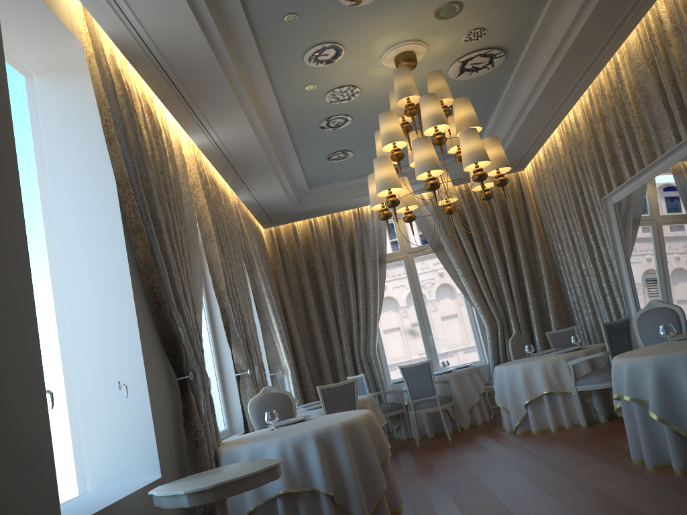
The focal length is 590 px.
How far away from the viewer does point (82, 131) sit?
15.5ft

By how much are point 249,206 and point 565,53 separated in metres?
5.15

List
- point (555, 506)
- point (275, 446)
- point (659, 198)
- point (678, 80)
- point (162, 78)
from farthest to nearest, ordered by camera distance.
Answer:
1. point (659, 198)
2. point (678, 80)
3. point (162, 78)
4. point (275, 446)
5. point (555, 506)

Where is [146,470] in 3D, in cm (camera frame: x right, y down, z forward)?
(-140, 152, 424)

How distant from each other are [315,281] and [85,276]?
671 centimetres

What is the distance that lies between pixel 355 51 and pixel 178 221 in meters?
2.49

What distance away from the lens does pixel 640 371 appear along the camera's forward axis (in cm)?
454

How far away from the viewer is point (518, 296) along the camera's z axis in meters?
10.6

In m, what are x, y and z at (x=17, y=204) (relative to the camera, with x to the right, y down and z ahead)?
(-1.71, -0.28, 3.13)

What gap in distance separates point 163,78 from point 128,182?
1.25m

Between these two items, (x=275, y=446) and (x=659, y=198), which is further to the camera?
(x=659, y=198)

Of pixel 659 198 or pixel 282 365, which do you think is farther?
pixel 282 365

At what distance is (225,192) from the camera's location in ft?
28.3

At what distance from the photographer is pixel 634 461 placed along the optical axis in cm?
478

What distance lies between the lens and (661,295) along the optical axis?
6.64 meters

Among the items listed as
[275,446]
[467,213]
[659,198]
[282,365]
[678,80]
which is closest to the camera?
[275,446]

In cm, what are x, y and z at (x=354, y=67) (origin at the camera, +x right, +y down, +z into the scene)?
(12, -204, 640)

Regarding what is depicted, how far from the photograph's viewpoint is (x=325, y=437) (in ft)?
15.1

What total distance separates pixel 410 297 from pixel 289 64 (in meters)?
12.3

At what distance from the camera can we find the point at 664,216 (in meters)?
6.34

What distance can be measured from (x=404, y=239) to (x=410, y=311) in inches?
256

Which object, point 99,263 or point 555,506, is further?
point 99,263

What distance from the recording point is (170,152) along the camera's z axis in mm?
5938
